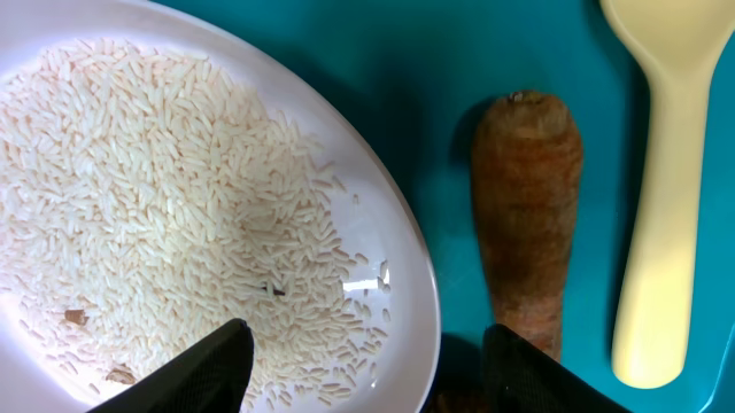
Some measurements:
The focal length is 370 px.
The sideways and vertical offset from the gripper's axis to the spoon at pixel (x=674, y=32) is 7 cm to the right and 7 cm up.
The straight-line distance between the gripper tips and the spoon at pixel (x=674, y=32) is 10 cm.
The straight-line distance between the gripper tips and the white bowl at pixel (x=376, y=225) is 3 cm.
